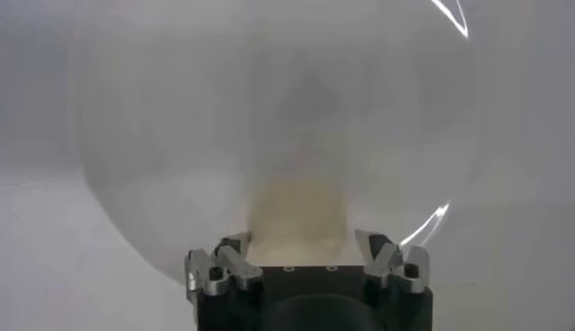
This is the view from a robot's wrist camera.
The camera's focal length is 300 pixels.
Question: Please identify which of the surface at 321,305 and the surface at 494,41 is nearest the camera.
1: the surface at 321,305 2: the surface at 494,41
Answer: 1

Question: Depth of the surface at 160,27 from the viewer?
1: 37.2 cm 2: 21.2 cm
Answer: 2

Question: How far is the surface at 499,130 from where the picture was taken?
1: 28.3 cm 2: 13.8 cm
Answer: 1

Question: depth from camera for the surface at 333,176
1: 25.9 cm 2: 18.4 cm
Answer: 1

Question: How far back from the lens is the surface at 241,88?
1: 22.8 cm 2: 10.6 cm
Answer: 1

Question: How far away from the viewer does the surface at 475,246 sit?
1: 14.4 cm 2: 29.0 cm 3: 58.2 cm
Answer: 2

